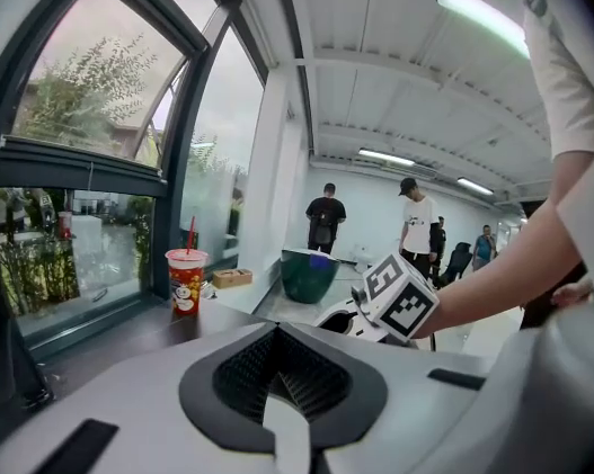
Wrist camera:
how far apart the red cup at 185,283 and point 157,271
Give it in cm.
63.4 centimeters.
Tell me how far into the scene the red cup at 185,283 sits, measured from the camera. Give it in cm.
30.1 centimeters.
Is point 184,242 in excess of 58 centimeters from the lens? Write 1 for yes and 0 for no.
1
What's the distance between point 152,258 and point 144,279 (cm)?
14.1 centimeters.
